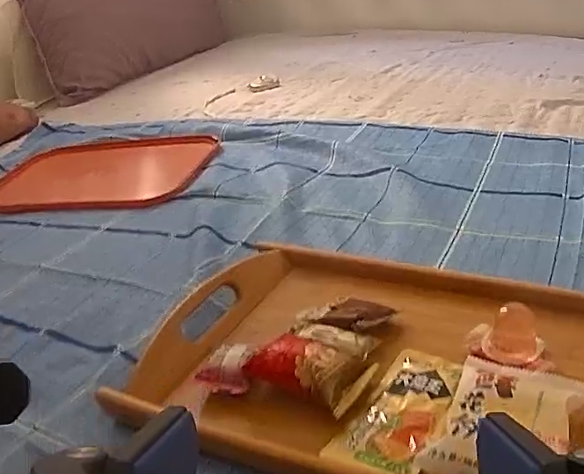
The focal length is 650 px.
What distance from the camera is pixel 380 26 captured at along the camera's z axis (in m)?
1.740

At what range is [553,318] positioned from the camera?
0.503m

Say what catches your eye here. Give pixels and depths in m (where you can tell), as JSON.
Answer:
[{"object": "pillow", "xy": [120, 4], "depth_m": 1.549}, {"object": "jelly cup", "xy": [512, 334], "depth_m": 0.457}, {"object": "wooden tray", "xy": [441, 290], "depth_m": 0.557}, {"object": "white-yellow pack", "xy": [460, 425]}, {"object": "orange tray", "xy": [98, 171], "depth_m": 0.973}, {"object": "green-yellow pack", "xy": [402, 413], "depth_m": 0.425}]

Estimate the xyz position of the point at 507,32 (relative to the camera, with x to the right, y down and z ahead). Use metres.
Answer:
(0.551, -0.539, 1.591)

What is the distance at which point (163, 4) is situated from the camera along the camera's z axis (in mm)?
1664

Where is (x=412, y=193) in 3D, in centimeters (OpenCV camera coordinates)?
(13.9, -5.1, 75.8)

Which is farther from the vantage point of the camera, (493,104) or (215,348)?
(493,104)

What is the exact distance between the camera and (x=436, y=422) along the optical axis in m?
0.412

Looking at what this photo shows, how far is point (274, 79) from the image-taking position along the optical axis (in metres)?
1.323

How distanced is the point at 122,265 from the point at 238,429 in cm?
30.5

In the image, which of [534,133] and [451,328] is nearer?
[451,328]

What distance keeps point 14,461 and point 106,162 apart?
2.144ft

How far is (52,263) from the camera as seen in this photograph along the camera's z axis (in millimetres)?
717

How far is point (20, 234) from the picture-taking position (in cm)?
80.5

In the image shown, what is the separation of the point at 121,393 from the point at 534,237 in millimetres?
429

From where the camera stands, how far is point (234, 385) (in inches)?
18.07

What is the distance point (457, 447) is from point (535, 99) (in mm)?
853

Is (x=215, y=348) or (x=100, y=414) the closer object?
(x=100, y=414)
